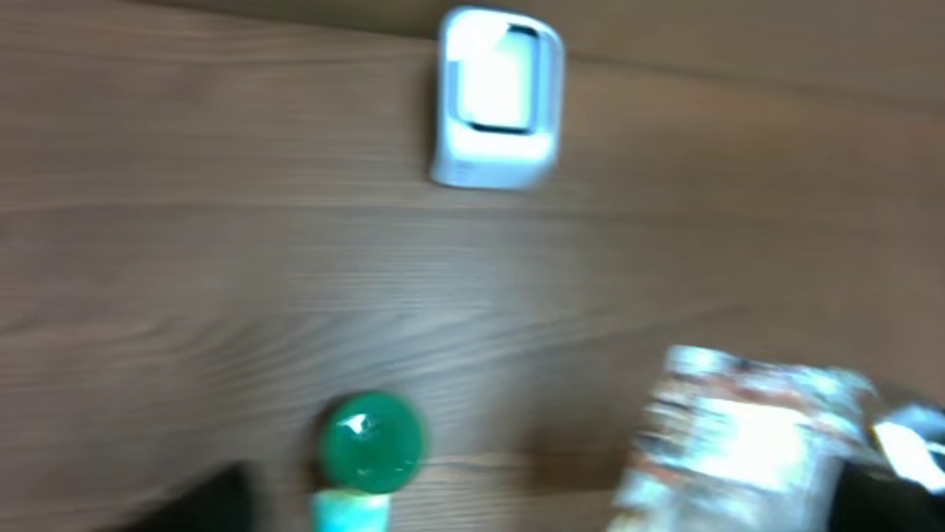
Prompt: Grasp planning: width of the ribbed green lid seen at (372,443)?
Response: about 0.067 metres

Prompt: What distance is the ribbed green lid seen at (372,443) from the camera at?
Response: about 0.346 metres

